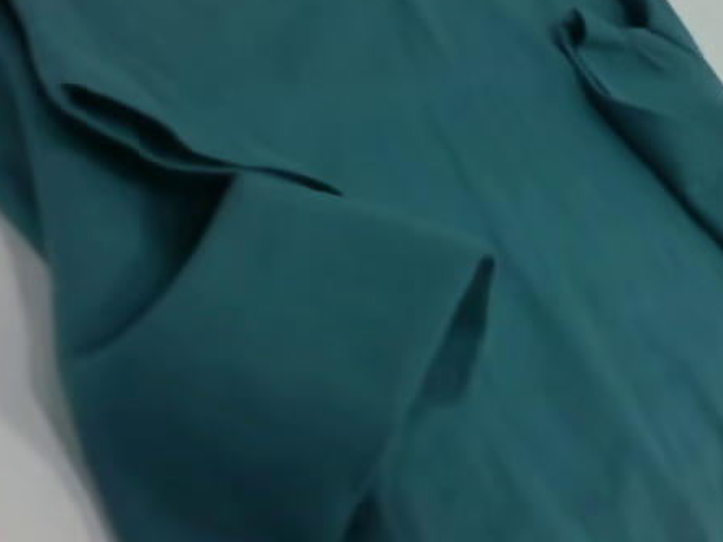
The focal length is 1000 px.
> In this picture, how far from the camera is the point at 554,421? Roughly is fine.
The depth is 30 cm.
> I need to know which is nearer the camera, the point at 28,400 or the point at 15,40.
The point at 28,400 is closest.
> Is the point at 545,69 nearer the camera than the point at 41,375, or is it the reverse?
Should be the point at 41,375.
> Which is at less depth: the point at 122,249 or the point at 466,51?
The point at 122,249 is closer to the camera.
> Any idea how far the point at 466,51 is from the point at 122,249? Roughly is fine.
Close to 22 cm.
